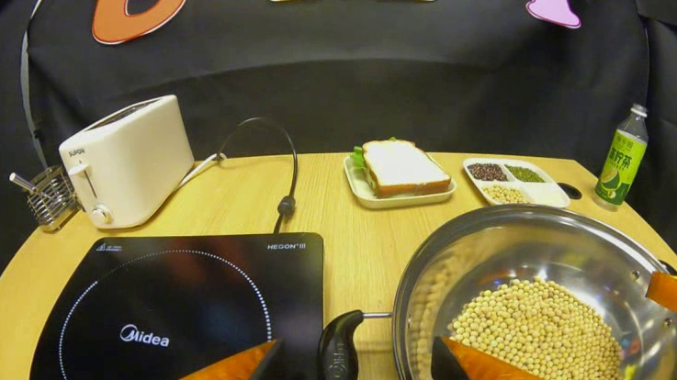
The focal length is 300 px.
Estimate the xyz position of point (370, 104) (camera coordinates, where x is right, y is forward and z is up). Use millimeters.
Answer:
(61, 566, 197)

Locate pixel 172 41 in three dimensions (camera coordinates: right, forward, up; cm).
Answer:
(-35.3, 46.7, 36.2)

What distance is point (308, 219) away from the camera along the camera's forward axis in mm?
345

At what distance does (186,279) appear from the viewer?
20.6cm

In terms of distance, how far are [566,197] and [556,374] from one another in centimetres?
31.0

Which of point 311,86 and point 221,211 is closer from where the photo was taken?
point 221,211

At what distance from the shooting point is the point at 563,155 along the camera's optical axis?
55.7 centimetres

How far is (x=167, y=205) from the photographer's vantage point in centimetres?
39.1

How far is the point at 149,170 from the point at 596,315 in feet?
1.827

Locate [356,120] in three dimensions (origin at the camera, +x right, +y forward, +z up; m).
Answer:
(0.035, 0.584, 0.161)

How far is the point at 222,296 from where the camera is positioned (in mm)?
189

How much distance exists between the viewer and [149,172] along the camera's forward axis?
34.9 cm

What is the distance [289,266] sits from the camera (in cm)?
21.5

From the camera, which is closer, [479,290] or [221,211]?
[479,290]

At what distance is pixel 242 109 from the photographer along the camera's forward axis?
0.558m

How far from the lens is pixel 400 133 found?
0.589m

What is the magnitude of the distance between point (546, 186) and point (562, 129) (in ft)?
1.008

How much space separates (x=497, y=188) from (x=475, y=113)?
0.845 feet

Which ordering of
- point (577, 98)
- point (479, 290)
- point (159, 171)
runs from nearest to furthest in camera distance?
point (479, 290), point (159, 171), point (577, 98)

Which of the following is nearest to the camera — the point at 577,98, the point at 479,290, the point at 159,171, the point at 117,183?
the point at 479,290

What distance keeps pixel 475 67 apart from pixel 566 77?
248 mm

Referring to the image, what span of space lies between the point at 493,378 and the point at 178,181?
490mm

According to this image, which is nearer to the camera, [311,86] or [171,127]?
[171,127]
